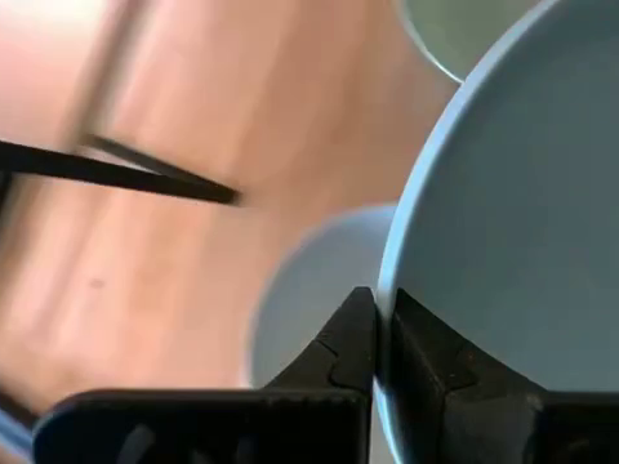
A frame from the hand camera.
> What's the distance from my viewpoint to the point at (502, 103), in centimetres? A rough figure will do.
About 10 cm
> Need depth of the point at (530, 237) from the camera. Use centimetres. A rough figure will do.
About 11 cm
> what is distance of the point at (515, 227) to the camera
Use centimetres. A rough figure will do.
About 11 cm
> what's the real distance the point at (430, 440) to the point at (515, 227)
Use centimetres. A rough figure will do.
About 7 cm
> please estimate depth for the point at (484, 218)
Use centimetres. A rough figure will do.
About 11 cm
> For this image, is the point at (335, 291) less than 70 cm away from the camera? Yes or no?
Yes
